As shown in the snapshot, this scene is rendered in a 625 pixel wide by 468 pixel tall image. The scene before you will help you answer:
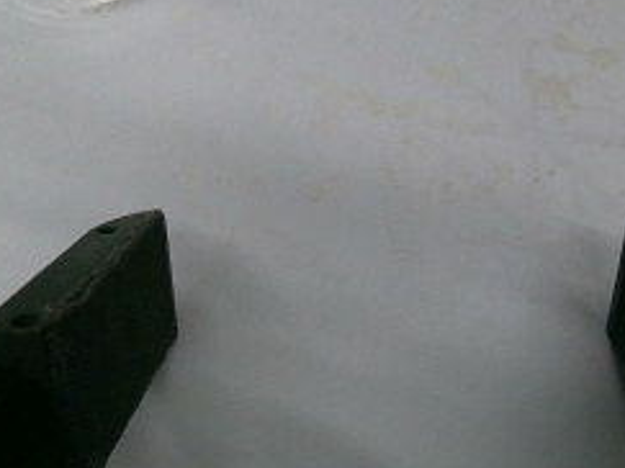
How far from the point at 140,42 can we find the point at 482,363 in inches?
4.19

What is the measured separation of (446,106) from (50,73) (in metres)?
0.092

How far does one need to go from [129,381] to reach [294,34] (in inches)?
3.66

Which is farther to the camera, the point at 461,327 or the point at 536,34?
the point at 536,34

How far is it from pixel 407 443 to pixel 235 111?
0.078 metres

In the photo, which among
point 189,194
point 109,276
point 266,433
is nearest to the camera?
point 109,276

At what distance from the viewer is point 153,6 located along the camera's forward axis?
0.141 meters

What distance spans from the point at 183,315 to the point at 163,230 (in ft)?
0.082

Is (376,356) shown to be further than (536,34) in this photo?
No

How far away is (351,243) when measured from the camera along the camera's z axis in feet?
0.363

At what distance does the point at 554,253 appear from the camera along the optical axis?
0.108 meters

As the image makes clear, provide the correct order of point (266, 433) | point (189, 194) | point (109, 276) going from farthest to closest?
point (189, 194)
point (266, 433)
point (109, 276)

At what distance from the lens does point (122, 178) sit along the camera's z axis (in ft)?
0.390

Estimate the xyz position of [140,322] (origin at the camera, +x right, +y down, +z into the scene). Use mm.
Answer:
(-24, 12, 79)

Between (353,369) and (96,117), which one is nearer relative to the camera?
(353,369)

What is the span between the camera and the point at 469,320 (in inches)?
4.05

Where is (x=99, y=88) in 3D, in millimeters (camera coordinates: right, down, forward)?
(-48, -33, 130)

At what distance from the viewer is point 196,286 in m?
0.107

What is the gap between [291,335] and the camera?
0.103m

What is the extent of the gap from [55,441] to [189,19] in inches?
4.23

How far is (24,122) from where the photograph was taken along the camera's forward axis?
0.126 metres

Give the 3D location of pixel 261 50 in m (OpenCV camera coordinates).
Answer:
(-0.012, -0.044, 0.134)

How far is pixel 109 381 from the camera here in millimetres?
70
